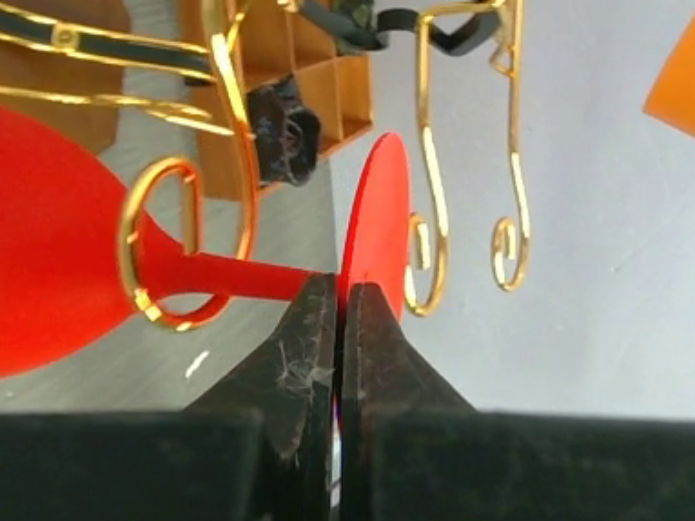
1. delta depth point (x=472, y=191) vs point (x=612, y=6)? In cm, please. Reply in plain English.
The distance from the camera to point (x=472, y=191) exceeds that to point (x=612, y=6) by 13.5 centimeters.
2. delta depth point (x=278, y=75) vs point (x=481, y=422)? In cm, please. Reply in plain English.
The distance from the camera to point (x=278, y=75) exceeds that to point (x=481, y=422) by 56.4 centimeters.
3. delta depth point (x=118, y=147) vs point (x=220, y=284)? In cm, please. Reply in plain English.
The distance from the camera to point (x=118, y=147) exceeds that to point (x=220, y=284) by 33.0 centimeters.
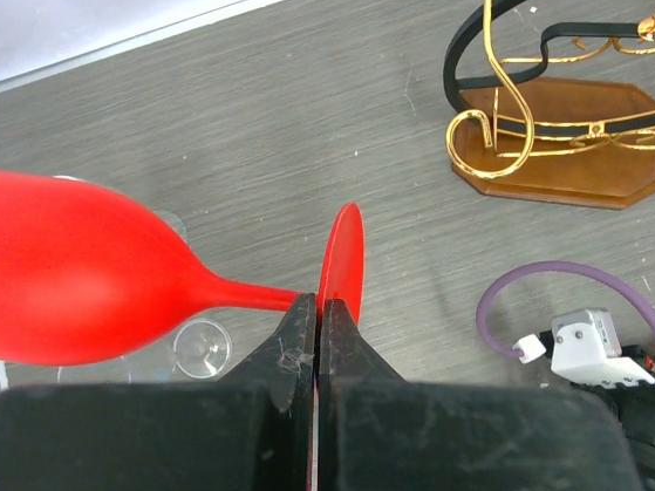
4. delta depth point (x=11, y=293) vs point (x=375, y=361)? In cm, please. Reply in plain English.
The distance from the camera to point (x=11, y=293) exceeds that to point (x=375, y=361) by 6.3 centimeters.
